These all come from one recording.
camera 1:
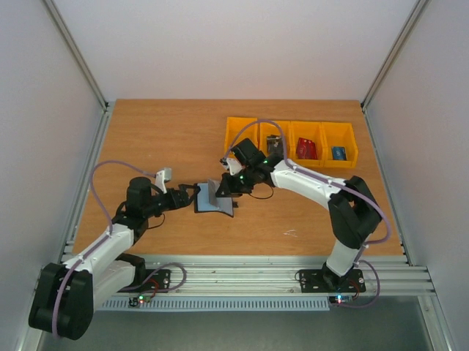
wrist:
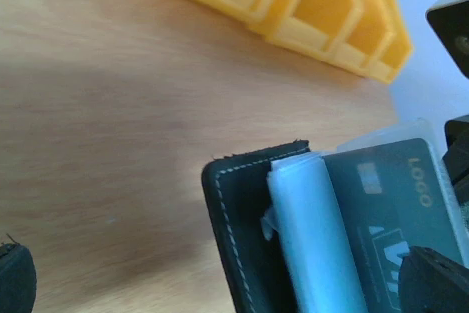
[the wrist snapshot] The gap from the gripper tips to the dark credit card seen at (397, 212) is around 0.05 m.
